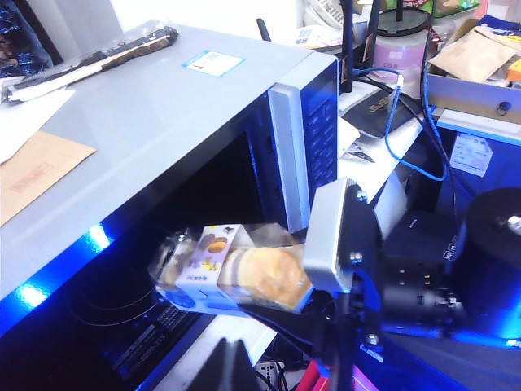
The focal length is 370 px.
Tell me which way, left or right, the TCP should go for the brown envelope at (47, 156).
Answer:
Left.
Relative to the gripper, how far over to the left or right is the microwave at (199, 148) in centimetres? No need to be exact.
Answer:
5 centimeters left.
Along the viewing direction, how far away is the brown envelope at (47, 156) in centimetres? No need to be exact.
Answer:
34 centimeters.
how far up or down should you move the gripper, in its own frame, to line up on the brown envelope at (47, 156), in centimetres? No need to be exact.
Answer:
5 centimeters down.
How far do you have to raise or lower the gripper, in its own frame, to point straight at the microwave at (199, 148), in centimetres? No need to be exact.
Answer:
4 centimeters down.
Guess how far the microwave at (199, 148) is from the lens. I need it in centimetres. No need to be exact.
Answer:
33 centimeters.
